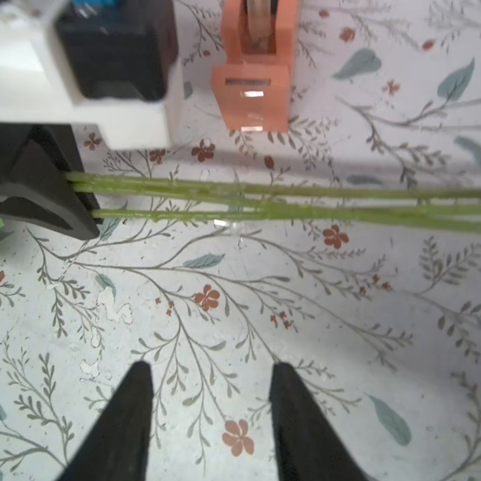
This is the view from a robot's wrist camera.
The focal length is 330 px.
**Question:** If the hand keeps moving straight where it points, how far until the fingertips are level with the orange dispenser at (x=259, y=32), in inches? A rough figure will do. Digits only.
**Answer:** 6

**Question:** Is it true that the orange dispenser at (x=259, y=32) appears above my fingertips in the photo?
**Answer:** yes

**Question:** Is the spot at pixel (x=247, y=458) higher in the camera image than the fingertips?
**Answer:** no

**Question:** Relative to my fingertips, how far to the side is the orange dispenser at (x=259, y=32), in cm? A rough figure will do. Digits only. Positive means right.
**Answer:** 3

